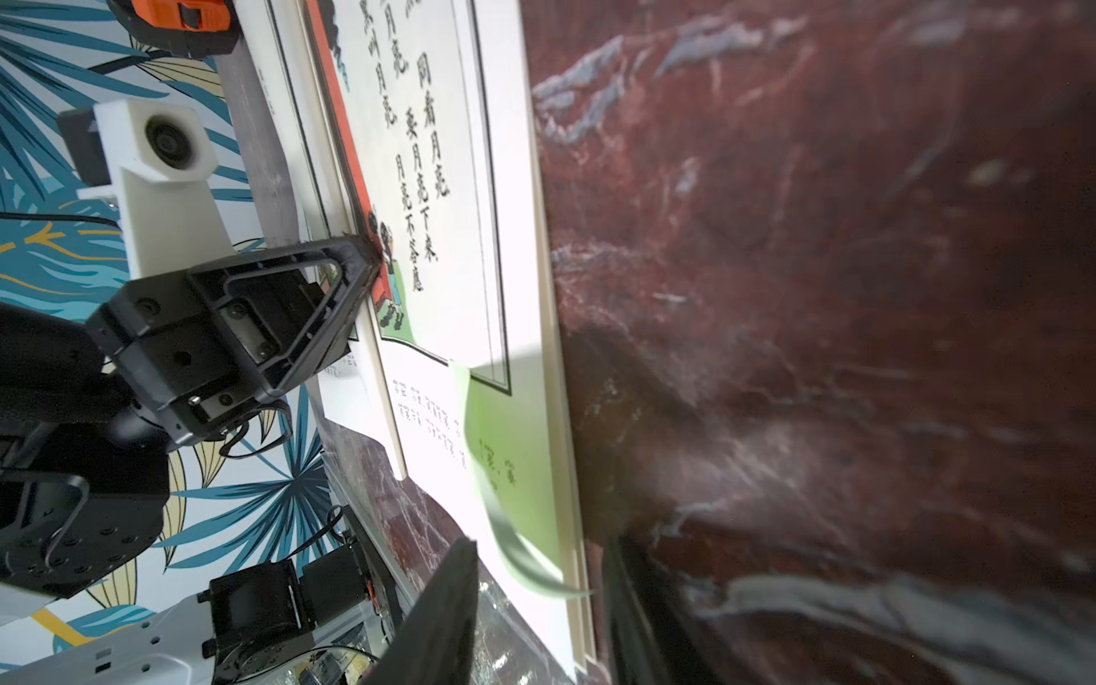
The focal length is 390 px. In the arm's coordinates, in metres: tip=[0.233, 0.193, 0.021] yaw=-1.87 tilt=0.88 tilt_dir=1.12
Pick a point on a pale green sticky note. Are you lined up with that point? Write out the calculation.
Pale green sticky note: at (496, 450)
Where the gripper would land if it went straight down: (569, 536)
Offset right in the picture ≈ -0.032 m
Offset up in the picture ≈ 0.008 m
Picture right, in the arm's axes = (cos(yaw), sin(yaw)) = (cos(-1.87), sin(-1.87)) = (-0.295, -0.956)
Picture up, in the arm's axes = (-sin(yaw), cos(yaw)) = (0.956, -0.295)
Move = offset right · picture right + offset up · picture up = -0.032 · (-0.295, -0.956) + 0.008 · (0.956, -0.295) = (0.017, 0.028) m
New position = tip + move = (0.233, 0.193) + (0.017, 0.028) = (0.250, 0.221) m
Length of the move = √(0.017² + 0.028²) = 0.033 m
Lined up (within 0.02 m)? 0.033 ≥ 0.02, so no
